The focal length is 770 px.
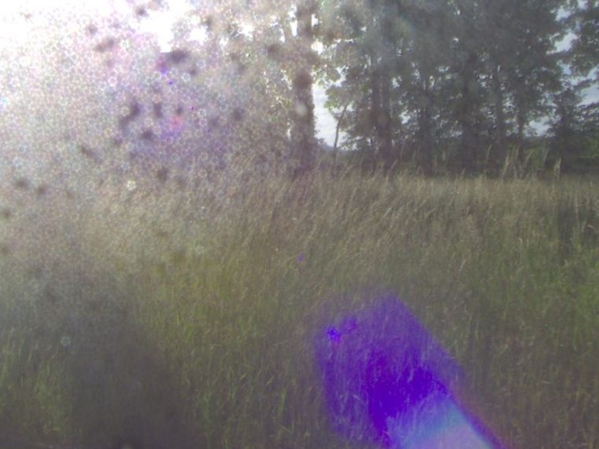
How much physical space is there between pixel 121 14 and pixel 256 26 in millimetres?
5244

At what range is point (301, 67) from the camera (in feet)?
64.8

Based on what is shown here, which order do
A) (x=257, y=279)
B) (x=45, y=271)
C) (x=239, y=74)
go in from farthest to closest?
(x=239, y=74) > (x=45, y=271) > (x=257, y=279)

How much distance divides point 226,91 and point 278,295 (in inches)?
614

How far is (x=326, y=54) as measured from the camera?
21777 millimetres

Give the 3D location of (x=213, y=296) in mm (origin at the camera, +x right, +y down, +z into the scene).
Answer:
(-559, 443, 4961)

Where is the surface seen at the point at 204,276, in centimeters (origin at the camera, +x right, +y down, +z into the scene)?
(-58, 30, 464)

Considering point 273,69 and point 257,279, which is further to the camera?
point 273,69

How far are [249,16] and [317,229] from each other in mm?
15461

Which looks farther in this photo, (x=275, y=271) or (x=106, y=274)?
(x=275, y=271)

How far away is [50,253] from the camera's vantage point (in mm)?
5393

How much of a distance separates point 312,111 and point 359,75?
178 cm

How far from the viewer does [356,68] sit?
68.5 ft

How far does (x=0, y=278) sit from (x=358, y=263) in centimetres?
271

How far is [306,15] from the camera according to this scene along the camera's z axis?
19.7m

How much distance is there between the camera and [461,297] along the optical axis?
4.20 m

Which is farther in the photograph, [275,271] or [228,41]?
[228,41]

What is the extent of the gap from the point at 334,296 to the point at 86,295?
58.8 inches

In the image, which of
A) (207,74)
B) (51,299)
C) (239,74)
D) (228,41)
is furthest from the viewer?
(228,41)

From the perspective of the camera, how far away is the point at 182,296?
204 inches

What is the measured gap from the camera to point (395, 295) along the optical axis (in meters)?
4.35

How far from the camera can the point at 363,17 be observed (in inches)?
737

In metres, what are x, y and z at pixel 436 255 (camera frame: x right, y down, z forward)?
(0.76, 0.16, 4.42)
